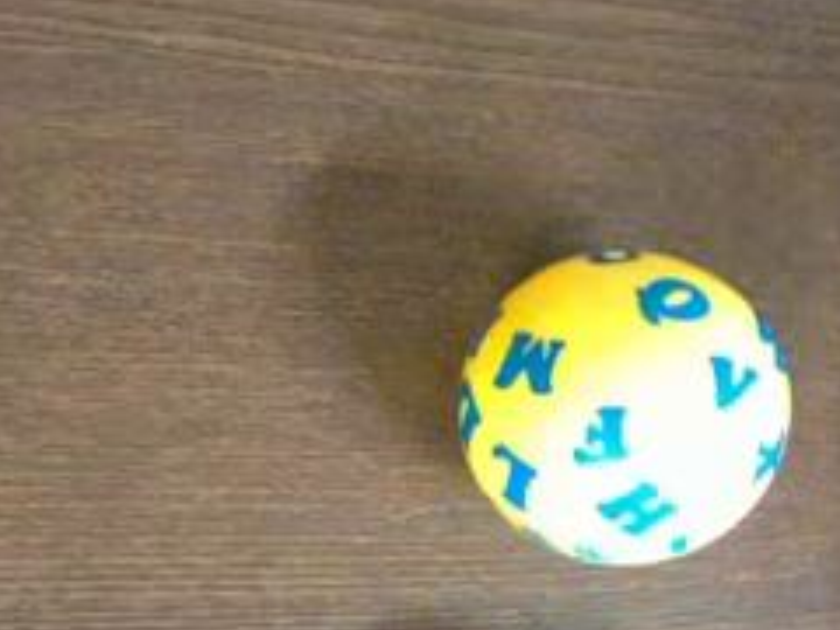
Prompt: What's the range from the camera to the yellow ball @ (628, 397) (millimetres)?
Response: 211 millimetres, roughly.

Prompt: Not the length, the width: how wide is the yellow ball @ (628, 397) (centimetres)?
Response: The yellow ball @ (628, 397): about 6.3 centimetres.

